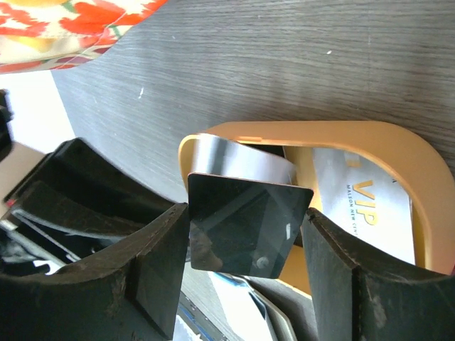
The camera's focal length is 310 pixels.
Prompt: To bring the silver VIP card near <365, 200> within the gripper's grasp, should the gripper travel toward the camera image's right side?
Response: yes

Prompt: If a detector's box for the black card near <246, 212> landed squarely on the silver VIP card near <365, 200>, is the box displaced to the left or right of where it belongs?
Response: right

